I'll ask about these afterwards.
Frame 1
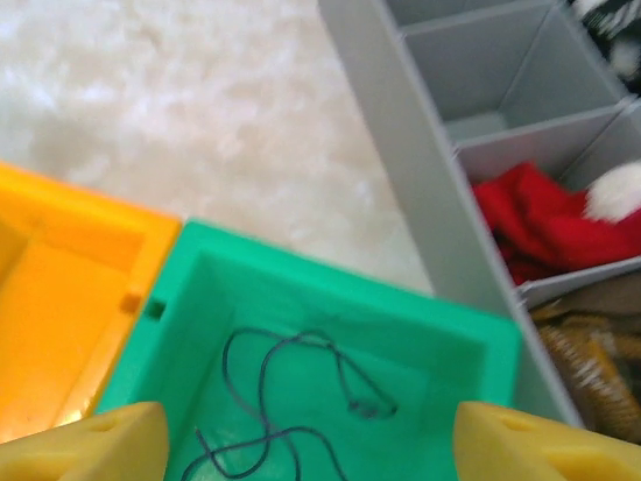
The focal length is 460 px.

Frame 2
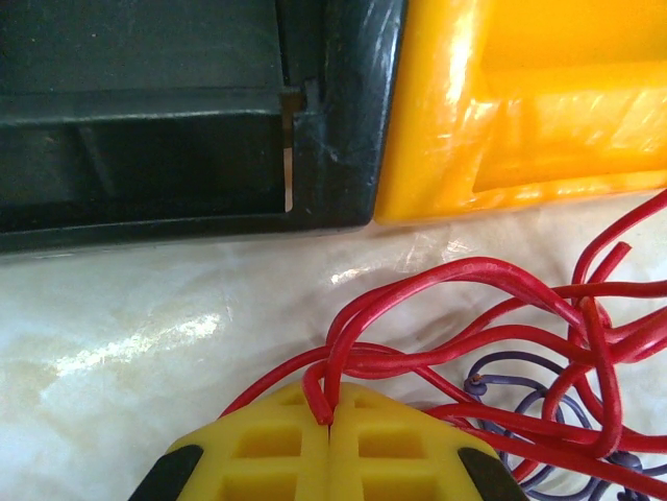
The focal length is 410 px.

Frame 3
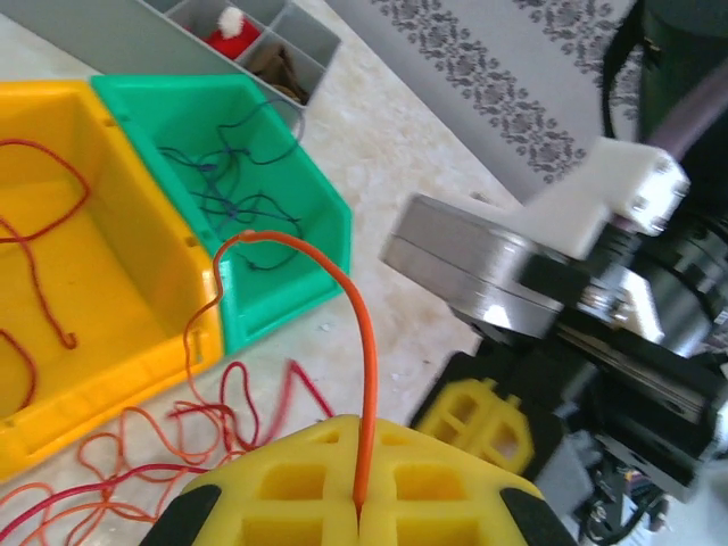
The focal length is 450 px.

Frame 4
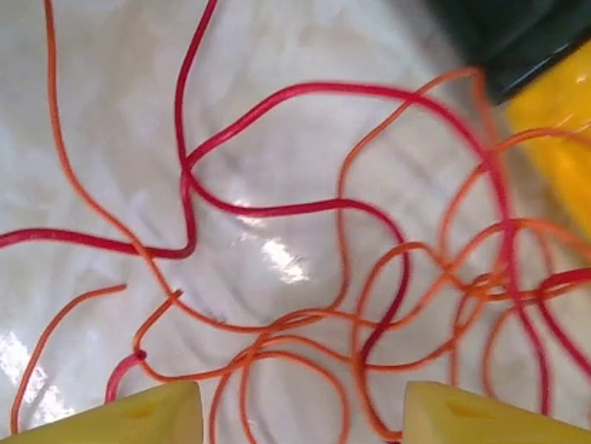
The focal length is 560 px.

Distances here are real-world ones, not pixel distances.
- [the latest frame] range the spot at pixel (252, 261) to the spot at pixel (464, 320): 2.6 in
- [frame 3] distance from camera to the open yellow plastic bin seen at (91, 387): 8.3 in
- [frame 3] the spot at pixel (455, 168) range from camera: 24.5 in
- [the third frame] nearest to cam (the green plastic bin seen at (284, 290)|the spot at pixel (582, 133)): The green plastic bin seen at (284, 290)
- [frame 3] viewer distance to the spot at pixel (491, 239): 4.2 in
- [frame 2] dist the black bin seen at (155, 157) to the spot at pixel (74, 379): 2.5 in
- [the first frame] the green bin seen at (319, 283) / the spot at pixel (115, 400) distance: 2.9 in
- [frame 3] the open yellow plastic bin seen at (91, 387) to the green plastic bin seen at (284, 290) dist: 5.0 in
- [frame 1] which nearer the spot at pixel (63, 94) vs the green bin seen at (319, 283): The green bin seen at (319, 283)
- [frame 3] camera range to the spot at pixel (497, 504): 2.4 in
